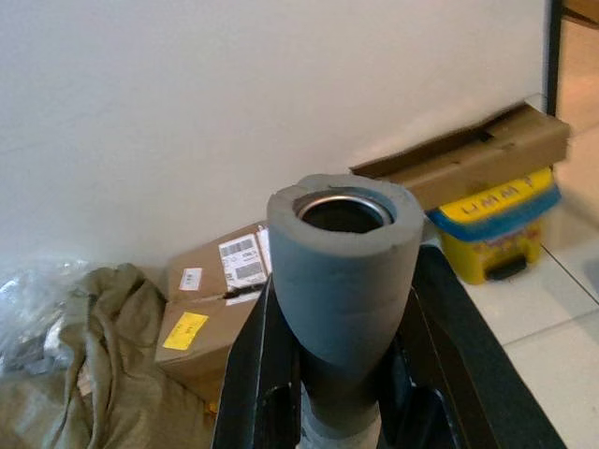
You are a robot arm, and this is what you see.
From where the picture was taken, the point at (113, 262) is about 36.3 inches away.
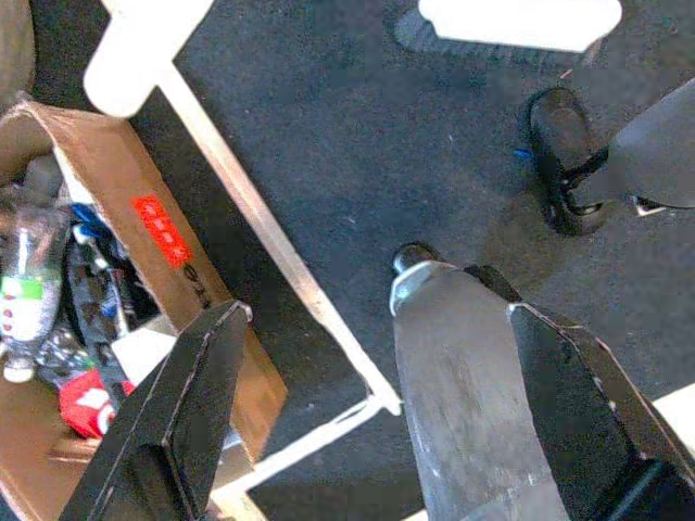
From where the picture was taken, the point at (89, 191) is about 15.8 inches away.
